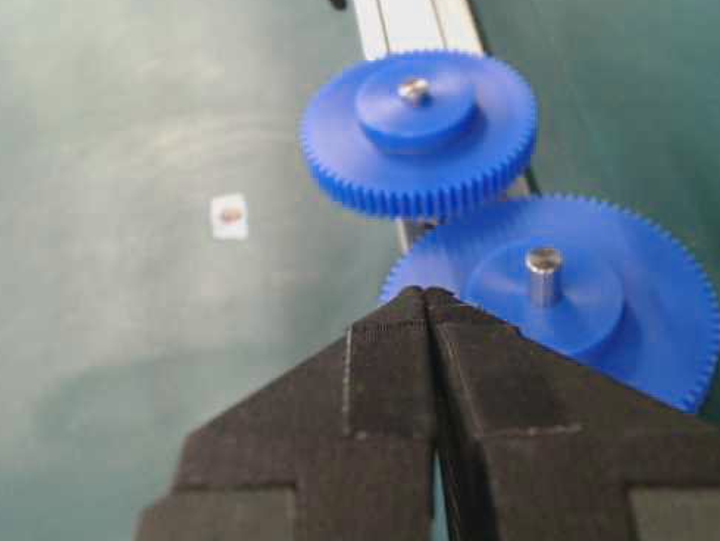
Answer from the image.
Guess how far point x=573, y=144 is from the lens. Round it.
49 cm
Could you check if point x=582, y=221 is closer to the camera than 20 cm?
No
So how much further back is point x=397, y=28 than point x=218, y=277, then? Round it.
7 cm
What's farther from the viewpoint: point x=372, y=266 or point x=528, y=280?
Point x=372, y=266
